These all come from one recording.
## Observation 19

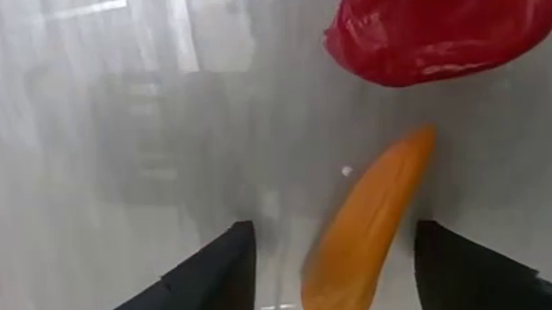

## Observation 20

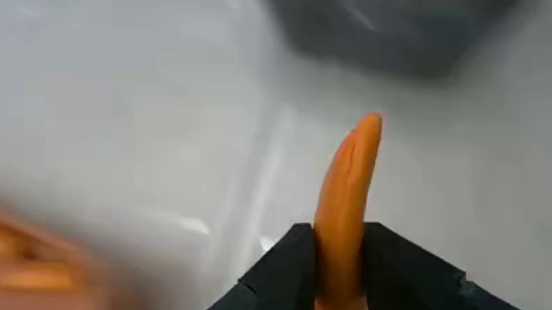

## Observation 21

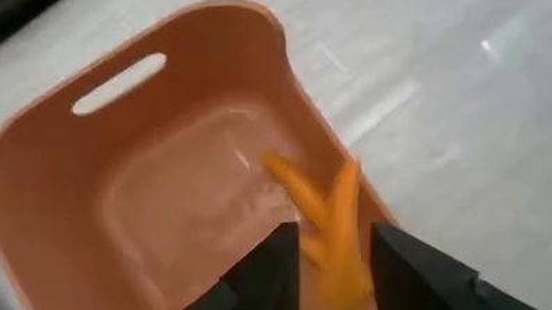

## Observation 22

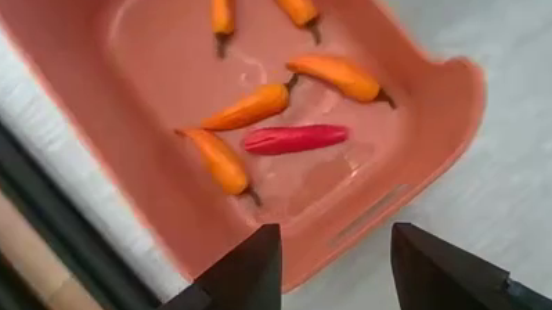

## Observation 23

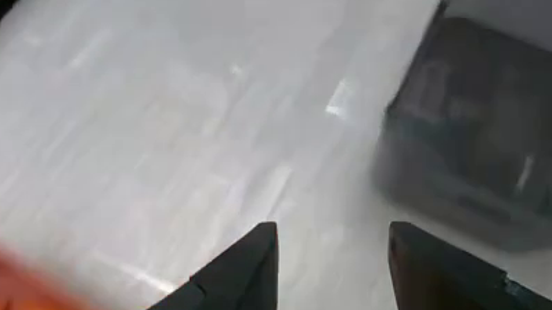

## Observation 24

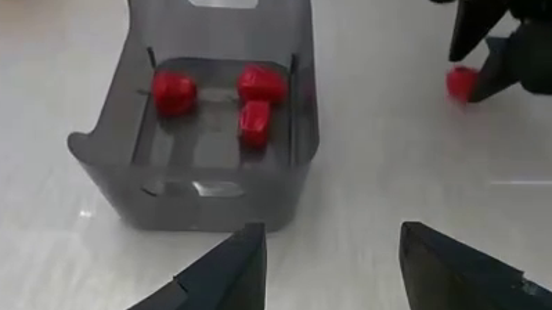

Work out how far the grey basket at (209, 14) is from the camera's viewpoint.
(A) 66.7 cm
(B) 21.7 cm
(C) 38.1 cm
(C) 38.1 cm
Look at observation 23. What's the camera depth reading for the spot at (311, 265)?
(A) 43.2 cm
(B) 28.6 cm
(B) 28.6 cm
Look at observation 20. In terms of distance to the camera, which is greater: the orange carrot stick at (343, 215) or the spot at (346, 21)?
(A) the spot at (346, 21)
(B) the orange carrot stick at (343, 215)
(A) the spot at (346, 21)
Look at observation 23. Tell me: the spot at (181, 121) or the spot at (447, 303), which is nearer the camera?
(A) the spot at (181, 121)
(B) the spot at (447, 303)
(B) the spot at (447, 303)
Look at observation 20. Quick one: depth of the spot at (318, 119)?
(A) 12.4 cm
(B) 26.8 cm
(B) 26.8 cm
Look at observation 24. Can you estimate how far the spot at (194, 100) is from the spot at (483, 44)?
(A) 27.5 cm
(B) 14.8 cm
(A) 27.5 cm
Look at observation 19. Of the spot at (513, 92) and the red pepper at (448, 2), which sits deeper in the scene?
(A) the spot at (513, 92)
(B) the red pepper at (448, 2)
(A) the spot at (513, 92)
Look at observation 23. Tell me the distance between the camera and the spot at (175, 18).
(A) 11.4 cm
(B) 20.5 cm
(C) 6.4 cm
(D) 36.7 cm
(D) 36.7 cm
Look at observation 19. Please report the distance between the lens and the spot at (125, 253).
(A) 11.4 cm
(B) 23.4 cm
(A) 11.4 cm
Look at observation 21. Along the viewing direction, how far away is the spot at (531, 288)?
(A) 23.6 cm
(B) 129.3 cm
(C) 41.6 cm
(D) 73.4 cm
(A) 23.6 cm
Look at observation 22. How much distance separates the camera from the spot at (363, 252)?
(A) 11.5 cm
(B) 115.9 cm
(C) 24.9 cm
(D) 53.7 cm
(C) 24.9 cm
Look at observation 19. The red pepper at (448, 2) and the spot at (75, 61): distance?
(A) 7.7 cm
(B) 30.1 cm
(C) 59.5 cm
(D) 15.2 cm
(A) 7.7 cm
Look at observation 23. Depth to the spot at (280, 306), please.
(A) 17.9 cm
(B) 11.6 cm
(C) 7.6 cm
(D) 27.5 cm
(D) 27.5 cm
